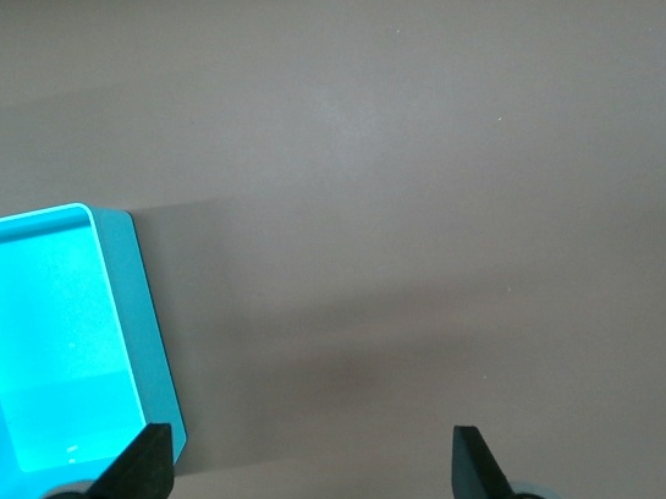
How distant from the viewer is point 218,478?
1.974 ft

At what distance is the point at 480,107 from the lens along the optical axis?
534mm

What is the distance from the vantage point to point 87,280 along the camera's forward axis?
57.7cm

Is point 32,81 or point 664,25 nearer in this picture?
point 664,25

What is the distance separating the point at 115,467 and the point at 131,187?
19.46 inches

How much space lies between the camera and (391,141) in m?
0.54

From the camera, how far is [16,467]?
1.971 ft

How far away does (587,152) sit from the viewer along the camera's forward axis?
21.03 inches

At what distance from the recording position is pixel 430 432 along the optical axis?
0.58m

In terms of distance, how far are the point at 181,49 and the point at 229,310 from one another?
0.30m

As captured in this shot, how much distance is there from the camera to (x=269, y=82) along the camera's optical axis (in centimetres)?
54.1

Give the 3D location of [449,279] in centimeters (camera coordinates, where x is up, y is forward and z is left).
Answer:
(-3.6, 55.8, -13.8)

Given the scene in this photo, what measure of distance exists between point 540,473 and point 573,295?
0.23 meters

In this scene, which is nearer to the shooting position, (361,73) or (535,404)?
(361,73)

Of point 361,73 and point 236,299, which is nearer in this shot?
point 361,73

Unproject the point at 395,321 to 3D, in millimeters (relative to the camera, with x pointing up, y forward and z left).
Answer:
(-86, 567, -75)

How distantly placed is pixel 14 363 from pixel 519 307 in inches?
24.65

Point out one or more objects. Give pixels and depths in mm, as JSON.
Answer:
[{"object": "bin", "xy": [152, 361], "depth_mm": 539}]
